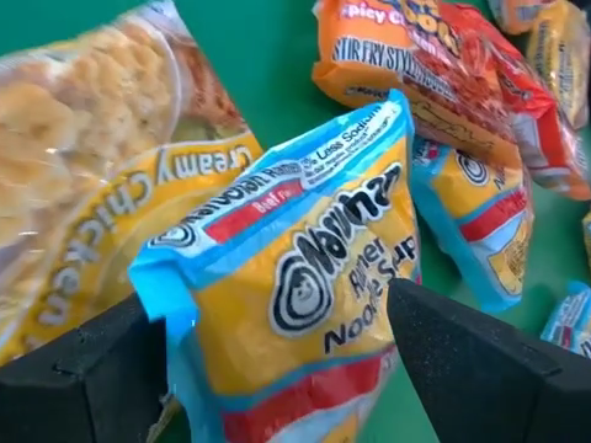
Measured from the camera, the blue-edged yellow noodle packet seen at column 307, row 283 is 9.7 cm away.
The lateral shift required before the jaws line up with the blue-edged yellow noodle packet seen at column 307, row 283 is 0.4 cm to the right.
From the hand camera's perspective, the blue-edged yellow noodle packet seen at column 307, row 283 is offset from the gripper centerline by 0.9 cm up.
